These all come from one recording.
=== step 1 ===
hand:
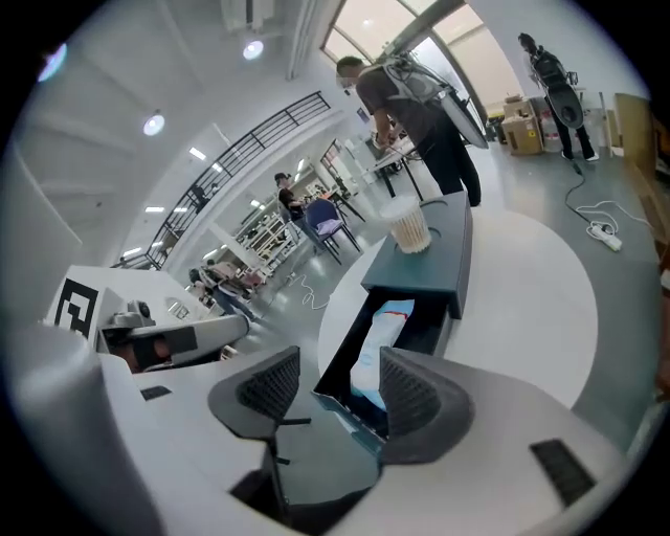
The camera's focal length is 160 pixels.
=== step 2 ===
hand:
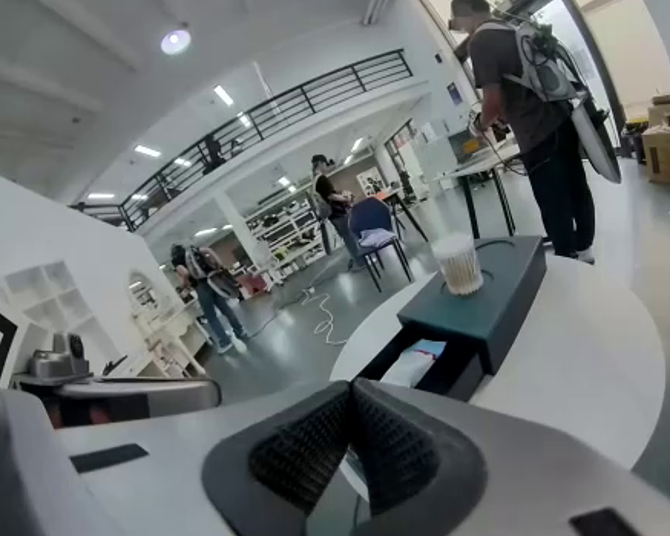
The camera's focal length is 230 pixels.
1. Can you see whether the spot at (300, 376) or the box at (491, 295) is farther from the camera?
Farther: the spot at (300, 376)
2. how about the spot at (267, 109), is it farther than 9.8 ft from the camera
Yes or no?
yes
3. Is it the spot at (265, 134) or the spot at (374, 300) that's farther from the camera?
The spot at (265, 134) sits farther back.
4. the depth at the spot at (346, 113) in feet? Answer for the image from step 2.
About 14.6 ft.
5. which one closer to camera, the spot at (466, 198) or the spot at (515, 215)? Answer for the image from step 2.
Should be the spot at (466, 198).
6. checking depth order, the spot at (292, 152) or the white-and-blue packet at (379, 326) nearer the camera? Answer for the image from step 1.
Looks like the white-and-blue packet at (379, 326).
